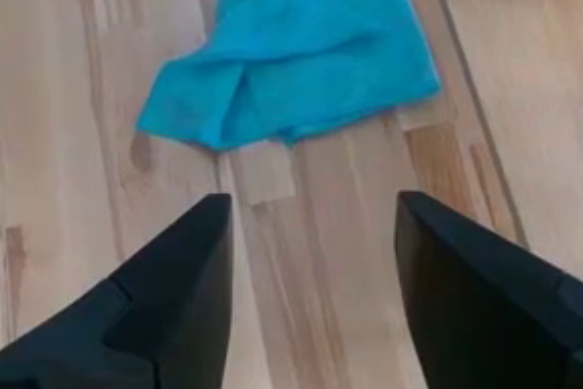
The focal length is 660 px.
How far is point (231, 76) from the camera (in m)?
0.508
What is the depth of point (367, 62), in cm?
51.2
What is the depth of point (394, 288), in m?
0.467
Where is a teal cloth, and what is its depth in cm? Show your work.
Pixel: (312, 58)
Opposite edges: (152, 90), (413, 9)
Size in the image = sqrt((413 - 152)^2 + (90 - 9)^2) = 273 px
True size ≈ 21.5 cm
Distance from the camera = focal length * true size / size in the image = 660 * 21.5 / 273 = 52.0 cm
